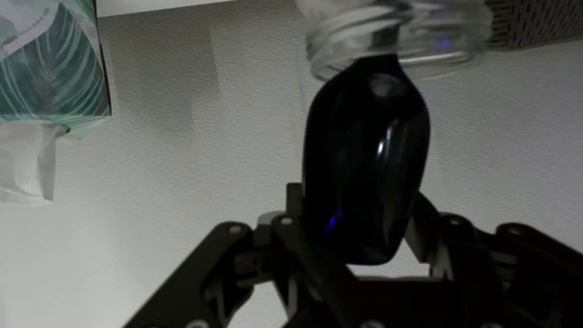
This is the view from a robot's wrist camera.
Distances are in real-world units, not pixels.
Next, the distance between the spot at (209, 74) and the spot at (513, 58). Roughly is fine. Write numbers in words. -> fifty-eight centimetres
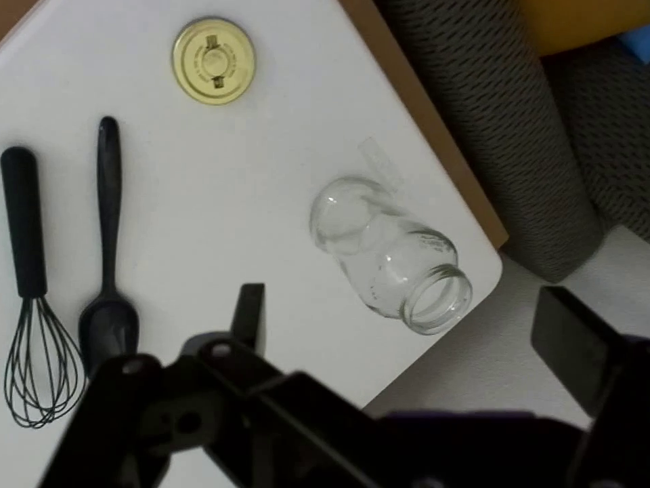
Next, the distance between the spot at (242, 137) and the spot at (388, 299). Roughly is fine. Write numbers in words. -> nineteen centimetres
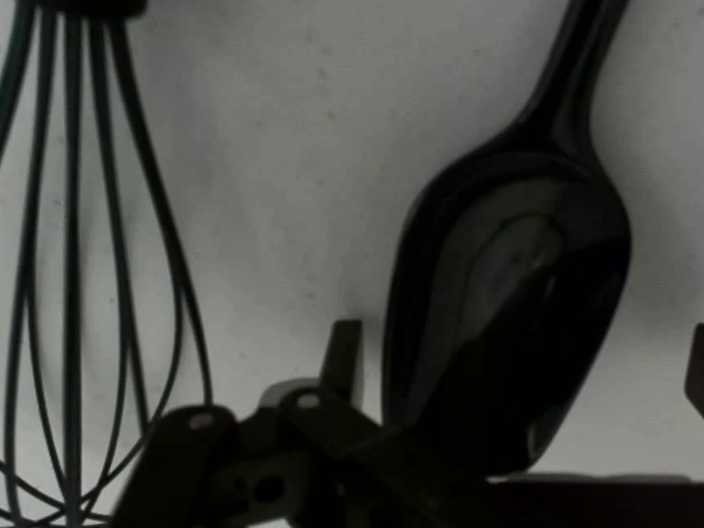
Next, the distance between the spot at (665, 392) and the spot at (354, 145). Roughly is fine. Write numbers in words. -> twelve centimetres
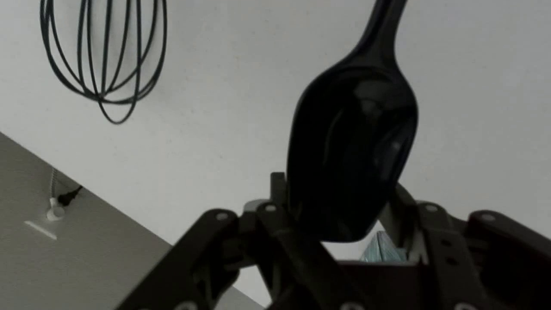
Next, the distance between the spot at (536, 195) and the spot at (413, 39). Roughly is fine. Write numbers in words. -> twenty-one centimetres
